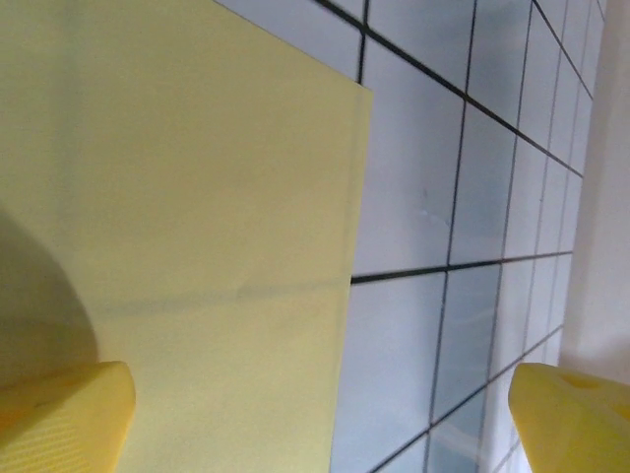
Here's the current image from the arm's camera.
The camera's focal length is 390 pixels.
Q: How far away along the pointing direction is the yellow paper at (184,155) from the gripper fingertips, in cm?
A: That'd be 3.3 cm.
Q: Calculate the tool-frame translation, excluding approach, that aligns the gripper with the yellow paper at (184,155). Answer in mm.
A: In the gripper's frame, pointing the fingers straight at the yellow paper at (184,155) calls for a shift of 36 mm left and 46 mm up.
